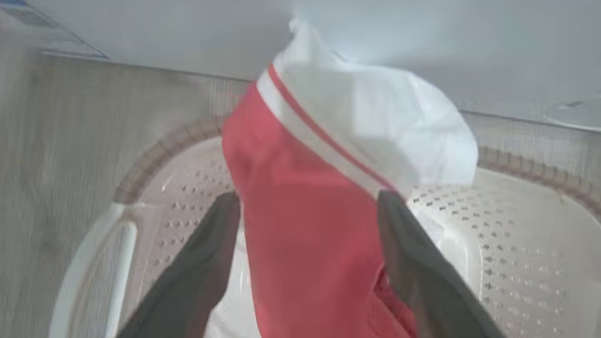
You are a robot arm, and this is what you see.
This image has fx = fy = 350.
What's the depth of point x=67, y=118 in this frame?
About 34.9 cm

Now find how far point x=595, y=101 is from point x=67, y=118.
About 47.3 cm

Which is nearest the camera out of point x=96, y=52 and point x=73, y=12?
Point x=73, y=12

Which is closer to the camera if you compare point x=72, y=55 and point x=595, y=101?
Point x=595, y=101

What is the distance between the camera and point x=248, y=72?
About 30.9 cm

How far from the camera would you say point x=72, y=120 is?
About 34.9 cm

